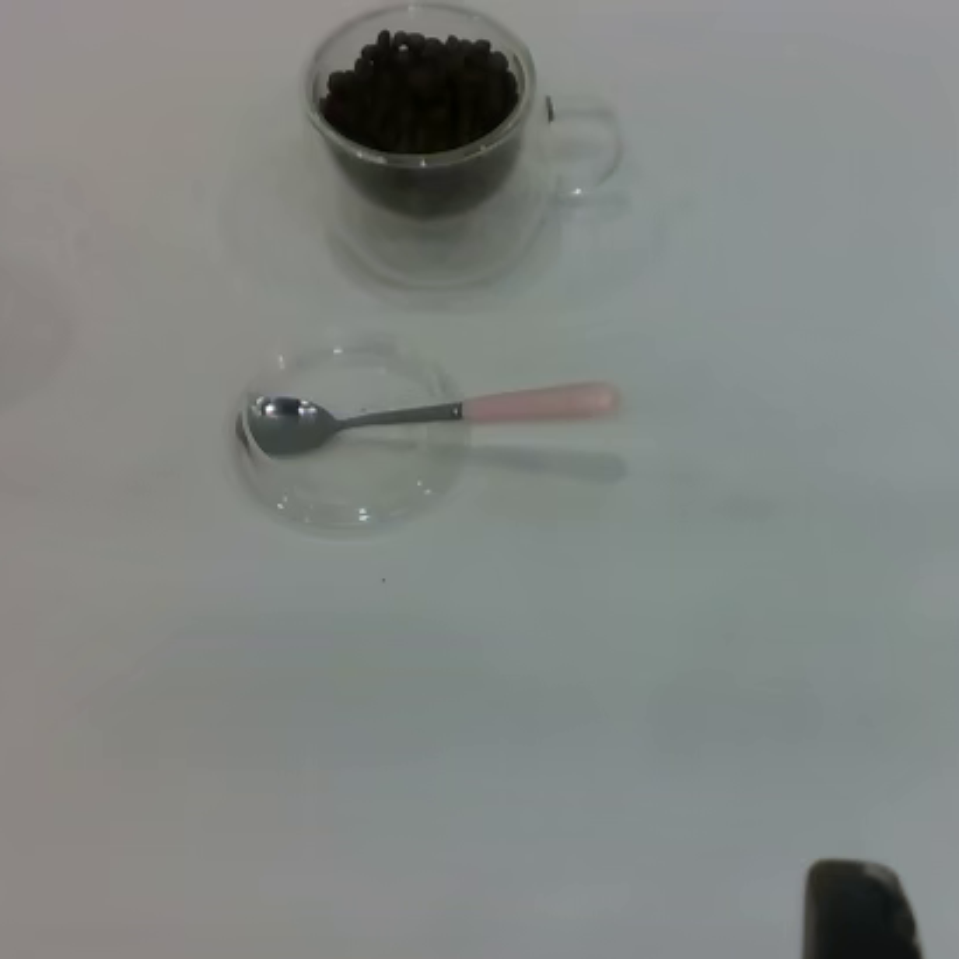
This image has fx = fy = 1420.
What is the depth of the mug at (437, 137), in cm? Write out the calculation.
Real span ≈ 10.8 cm
Endpoints: (341, 234), (525, 49)
Span in pixels = √((525 − 341)² + (234 − 49)²) = 261 px
Distance from the camera = focal length × real span / span in pixels = 1420 × 10.8 / 261 = 58.8 cm
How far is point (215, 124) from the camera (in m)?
0.63
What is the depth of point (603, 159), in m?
0.62
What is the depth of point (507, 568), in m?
0.53
